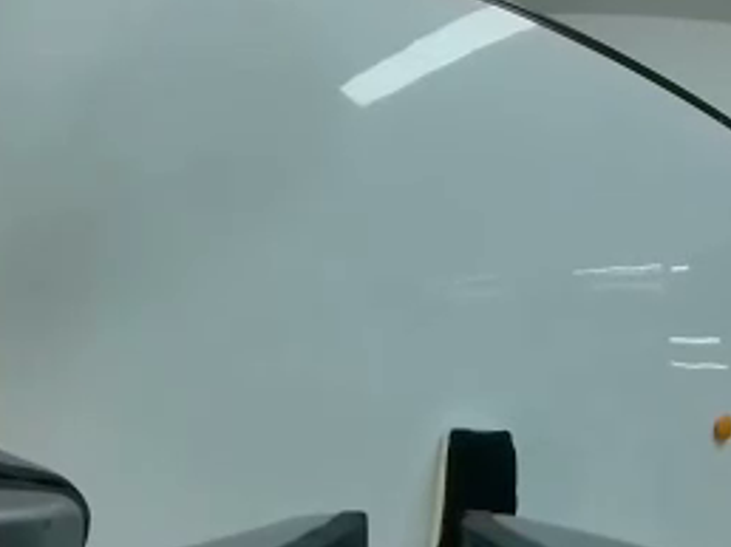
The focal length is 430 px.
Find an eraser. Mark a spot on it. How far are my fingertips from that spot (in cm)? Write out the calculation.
Where the fingertips would meet: at (390, 497), depth ~ 10.7 cm
Eraser: at (477, 494), depth ~ 30.8 cm
Forward = object depth - fingertip depth = 30.8 - 10.7 = 20.1 cm
Right of the fingertips ~ 5.3 cm
Down from the fingertips ~ 9.9 cm
Distance = sqrt(forward**2 + right**2 + down**2) = sqrt(20.1**2 + 5.3**2 + 9.9**2) = 23.0 cm
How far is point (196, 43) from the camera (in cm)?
34.6
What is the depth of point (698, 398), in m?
0.44
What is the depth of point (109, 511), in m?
0.26
